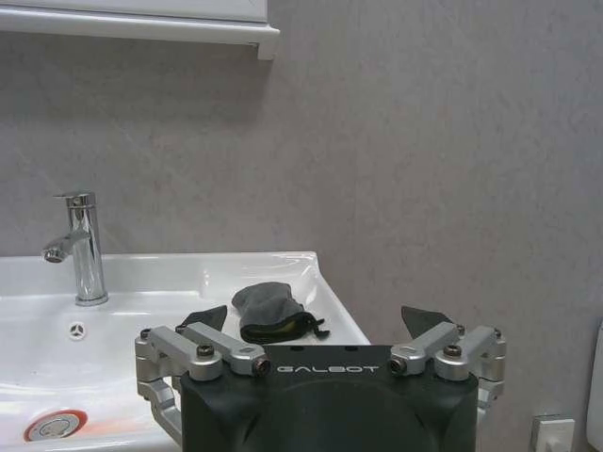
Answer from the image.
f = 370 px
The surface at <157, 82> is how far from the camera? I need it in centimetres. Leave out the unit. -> 66.1
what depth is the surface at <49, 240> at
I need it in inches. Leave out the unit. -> 26.6
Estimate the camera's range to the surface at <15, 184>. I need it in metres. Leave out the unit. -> 0.653
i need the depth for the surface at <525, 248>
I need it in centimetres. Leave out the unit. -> 81.3
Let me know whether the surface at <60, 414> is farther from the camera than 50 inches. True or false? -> false
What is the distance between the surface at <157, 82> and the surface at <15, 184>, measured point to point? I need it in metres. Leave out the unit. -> 0.312
